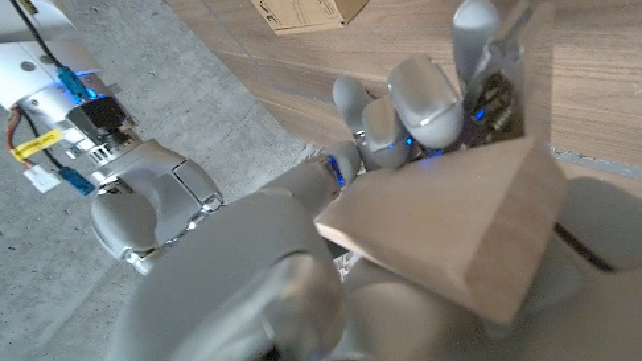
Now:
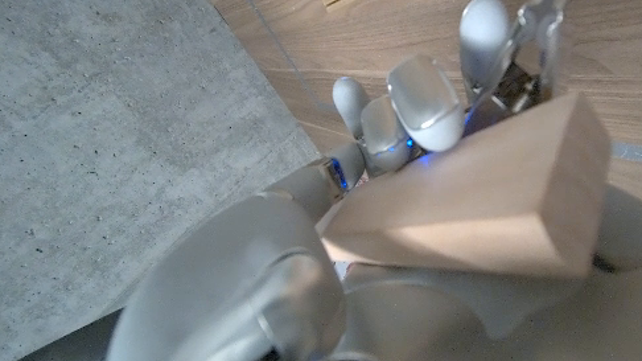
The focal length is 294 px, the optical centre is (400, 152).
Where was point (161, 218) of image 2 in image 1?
hidden
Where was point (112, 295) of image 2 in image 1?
[95, 279]
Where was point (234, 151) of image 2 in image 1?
[195, 134]
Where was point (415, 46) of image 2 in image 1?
[357, 55]
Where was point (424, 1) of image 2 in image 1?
[360, 24]
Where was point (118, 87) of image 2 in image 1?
hidden
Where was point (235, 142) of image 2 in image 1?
[195, 124]
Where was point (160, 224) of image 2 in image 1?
hidden
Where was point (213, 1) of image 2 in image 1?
out of view
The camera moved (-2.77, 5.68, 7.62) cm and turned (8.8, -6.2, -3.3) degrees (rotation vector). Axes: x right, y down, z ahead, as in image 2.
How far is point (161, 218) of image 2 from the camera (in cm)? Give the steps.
Same point in image 1: hidden, so can't triangulate
Estimated depth ≈ 72.1 cm
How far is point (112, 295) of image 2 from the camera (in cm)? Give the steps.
Same point in image 1: (95, 279)
Lens distortion: small, but non-square pixels can throw off triangulation
Estimated depth ≈ 68.1 cm
